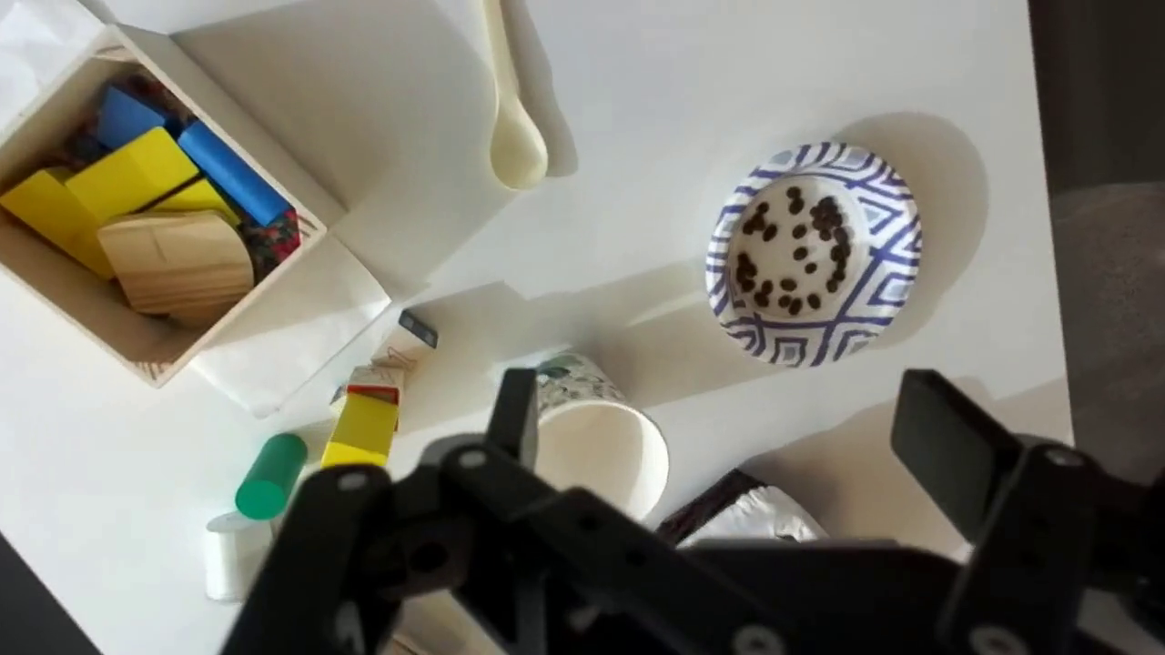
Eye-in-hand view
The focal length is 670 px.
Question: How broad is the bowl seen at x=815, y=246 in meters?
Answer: 0.148 m

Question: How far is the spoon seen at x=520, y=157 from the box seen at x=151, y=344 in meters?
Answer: 0.239 m

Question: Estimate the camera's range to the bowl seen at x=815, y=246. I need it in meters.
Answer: 0.469 m

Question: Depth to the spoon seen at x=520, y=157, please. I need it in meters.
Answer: 0.418 m

